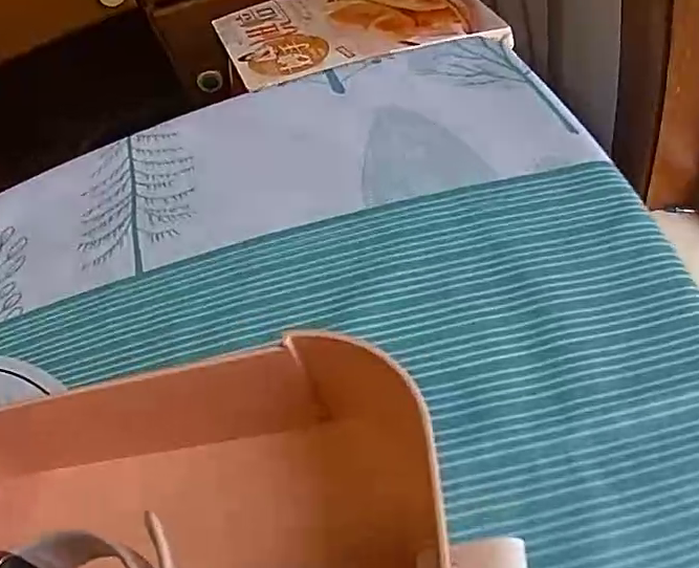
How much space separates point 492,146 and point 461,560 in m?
0.195

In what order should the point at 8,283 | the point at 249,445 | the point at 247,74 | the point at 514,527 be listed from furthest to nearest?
the point at 247,74, the point at 8,283, the point at 249,445, the point at 514,527

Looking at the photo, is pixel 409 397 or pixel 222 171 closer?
pixel 409 397

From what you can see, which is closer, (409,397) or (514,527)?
(409,397)

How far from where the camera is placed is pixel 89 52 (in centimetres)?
86.1

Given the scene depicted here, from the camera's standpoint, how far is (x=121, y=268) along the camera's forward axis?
277 millimetres

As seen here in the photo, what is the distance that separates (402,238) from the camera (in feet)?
0.855

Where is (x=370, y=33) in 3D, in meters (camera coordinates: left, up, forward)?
(-0.032, 0.229, 0.556)

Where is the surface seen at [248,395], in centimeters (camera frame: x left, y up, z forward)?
(3.0, -3.4, 19.0)

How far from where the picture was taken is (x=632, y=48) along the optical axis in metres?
0.622

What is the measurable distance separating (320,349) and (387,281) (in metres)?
0.076

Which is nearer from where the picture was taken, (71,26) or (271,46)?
(271,46)

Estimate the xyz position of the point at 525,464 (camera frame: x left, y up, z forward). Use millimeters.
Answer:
(-58, -53, 195)

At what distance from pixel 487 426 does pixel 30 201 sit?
0.270 m

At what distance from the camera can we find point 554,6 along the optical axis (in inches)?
30.14

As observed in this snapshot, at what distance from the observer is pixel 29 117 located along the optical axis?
1140mm

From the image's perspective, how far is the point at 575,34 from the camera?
29.53 inches

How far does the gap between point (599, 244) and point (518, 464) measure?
10.1cm

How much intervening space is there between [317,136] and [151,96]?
2.851 ft

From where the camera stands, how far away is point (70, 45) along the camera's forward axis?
832 millimetres

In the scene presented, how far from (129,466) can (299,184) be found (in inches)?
5.81

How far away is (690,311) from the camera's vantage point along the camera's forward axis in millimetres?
221

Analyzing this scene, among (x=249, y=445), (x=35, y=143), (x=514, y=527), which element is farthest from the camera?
(x=35, y=143)
